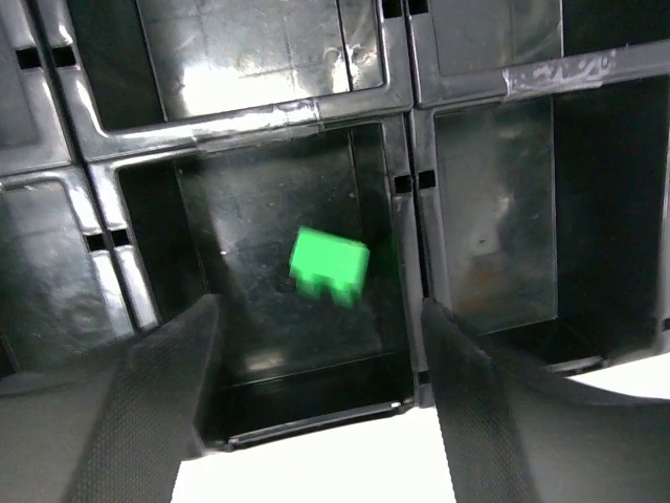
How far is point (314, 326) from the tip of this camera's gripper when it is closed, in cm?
10.9

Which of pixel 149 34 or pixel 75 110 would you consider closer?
pixel 75 110

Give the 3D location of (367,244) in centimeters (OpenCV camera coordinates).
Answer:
(2.0, -0.5, 23.8)

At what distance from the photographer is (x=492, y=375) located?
0.291 ft

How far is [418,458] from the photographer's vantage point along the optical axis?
0.29m

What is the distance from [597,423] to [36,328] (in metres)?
0.28

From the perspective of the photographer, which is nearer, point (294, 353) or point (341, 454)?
point (294, 353)

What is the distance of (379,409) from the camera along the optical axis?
23.1cm

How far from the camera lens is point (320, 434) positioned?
0.918 ft

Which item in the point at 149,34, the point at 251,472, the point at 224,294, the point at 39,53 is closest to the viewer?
the point at 39,53

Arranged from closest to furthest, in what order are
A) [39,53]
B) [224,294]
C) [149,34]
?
[39,53], [149,34], [224,294]

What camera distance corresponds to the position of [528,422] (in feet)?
0.24

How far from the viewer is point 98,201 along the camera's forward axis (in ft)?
0.49

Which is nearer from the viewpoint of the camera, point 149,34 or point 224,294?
point 149,34

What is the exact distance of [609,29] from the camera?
193 mm

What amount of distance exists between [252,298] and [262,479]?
137mm

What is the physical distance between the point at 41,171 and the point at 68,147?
0.01 m

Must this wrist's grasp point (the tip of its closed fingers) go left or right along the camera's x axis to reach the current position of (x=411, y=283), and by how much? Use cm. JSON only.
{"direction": "right", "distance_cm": 3.9}

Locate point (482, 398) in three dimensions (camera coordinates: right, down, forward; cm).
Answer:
(3.5, 3.4, 9.5)

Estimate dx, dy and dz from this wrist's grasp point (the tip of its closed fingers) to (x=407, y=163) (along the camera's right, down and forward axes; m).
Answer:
(0.035, -0.053, 0.010)

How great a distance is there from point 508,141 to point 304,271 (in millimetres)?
142

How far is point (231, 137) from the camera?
14.6 centimetres

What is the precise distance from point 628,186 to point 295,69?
6.92 inches

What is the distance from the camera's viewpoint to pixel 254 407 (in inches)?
9.51

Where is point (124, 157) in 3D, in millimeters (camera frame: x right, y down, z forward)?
(-75, -34, 145)

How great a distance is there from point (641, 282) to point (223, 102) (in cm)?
23.0

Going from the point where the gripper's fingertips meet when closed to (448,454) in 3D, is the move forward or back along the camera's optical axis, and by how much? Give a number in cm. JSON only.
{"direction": "back", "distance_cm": 2.7}
